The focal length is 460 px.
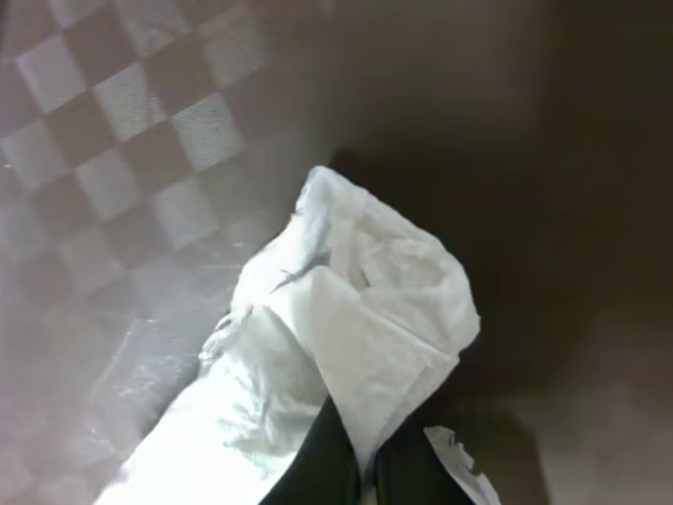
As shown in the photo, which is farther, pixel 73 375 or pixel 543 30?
pixel 73 375

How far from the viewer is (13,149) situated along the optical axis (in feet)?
0.340

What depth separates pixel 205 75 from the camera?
0.312ft

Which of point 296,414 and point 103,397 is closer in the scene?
point 296,414

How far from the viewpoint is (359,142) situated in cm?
9.4

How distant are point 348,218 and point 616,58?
0.196ft

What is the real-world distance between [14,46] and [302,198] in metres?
0.069

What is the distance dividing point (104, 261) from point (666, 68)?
124mm

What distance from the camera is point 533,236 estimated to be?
0.304ft

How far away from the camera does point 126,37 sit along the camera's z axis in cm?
9.6

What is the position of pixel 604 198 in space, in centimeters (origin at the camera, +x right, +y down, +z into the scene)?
(5.4, -1.1, 8.9)

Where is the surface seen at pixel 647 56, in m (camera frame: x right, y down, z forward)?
(0.059, -0.037, 0.083)

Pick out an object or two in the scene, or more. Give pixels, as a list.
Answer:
- crumpled white wrapper (331, 330)

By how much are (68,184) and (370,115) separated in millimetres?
69

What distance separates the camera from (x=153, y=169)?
0.100m

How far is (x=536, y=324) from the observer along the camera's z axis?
0.315 ft

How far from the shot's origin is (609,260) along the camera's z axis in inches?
3.60
